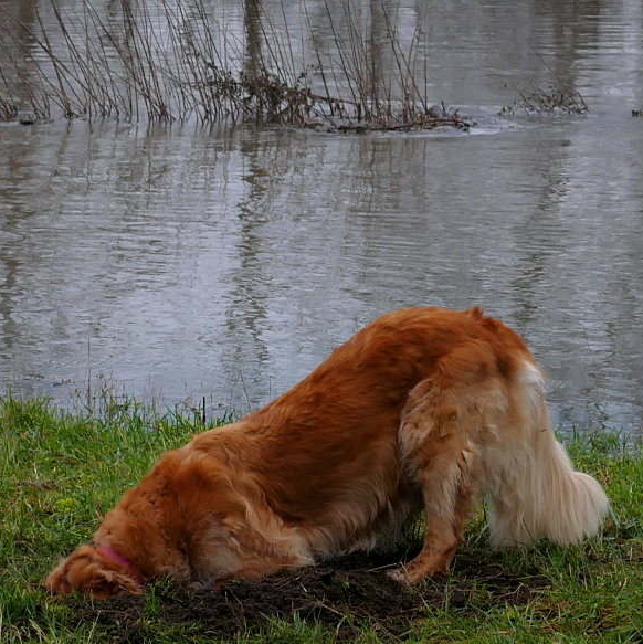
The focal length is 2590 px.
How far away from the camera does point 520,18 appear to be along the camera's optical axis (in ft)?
135

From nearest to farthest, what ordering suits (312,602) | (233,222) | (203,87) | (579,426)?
(312,602) < (579,426) < (233,222) < (203,87)

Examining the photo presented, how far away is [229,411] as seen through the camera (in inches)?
580

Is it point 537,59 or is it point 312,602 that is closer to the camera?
point 312,602

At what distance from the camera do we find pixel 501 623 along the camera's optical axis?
879 cm

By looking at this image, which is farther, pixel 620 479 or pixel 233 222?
pixel 233 222

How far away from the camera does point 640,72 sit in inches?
1349

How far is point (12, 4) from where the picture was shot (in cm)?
4314

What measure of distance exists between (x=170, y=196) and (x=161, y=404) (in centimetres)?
968

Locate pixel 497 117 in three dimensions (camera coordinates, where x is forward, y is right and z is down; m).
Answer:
(30.66, 2.09, -2.42)

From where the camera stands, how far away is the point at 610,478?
11744 millimetres

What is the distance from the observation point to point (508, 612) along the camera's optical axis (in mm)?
8915

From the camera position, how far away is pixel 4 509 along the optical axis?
1097cm

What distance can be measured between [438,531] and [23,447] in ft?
11.6

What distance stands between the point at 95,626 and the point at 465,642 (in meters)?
1.28

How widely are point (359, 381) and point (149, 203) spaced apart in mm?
14571

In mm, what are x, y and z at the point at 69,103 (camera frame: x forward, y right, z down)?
(31464, -3065, -2656)

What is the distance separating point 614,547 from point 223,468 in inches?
64.1

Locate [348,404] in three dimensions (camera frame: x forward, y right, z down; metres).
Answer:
(9.71, 0.10, 0.31)

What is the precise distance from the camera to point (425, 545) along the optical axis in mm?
9799

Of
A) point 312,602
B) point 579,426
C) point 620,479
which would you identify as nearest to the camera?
point 312,602

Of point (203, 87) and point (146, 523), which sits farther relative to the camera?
point (203, 87)

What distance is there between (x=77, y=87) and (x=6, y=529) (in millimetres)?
24275
